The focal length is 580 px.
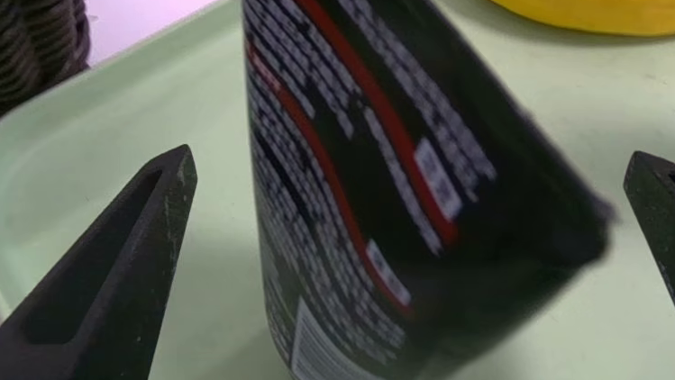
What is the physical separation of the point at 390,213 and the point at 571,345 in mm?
115

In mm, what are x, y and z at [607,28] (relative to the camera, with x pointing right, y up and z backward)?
(100, 60, -209)

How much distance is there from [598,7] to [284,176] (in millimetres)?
162

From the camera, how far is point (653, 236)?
10.9 centimetres

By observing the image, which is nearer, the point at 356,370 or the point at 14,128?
the point at 356,370

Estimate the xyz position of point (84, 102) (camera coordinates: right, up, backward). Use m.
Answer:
(-0.091, 0.032, -0.213)

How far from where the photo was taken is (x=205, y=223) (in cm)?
18.7

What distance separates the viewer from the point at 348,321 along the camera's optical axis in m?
0.085

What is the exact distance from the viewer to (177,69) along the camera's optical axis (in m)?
0.226

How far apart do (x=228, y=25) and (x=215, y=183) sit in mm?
74

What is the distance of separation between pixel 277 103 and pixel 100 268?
37 millimetres

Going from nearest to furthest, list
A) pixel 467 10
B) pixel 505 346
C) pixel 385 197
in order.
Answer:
pixel 385 197 → pixel 505 346 → pixel 467 10

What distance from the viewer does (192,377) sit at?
0.161m

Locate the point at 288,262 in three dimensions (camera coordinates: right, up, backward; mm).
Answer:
(-8, -12, -101)

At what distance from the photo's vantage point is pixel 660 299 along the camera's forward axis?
161 mm

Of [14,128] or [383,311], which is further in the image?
[14,128]

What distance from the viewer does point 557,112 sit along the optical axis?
7.88 inches

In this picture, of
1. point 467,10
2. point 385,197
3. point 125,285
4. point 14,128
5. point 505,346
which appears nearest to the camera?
point 385,197

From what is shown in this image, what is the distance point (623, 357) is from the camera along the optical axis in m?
0.153

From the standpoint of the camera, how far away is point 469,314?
0.062m

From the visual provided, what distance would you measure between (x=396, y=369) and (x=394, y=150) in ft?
0.126

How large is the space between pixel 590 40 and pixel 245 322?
16.3cm

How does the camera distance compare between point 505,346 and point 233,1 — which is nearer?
point 505,346
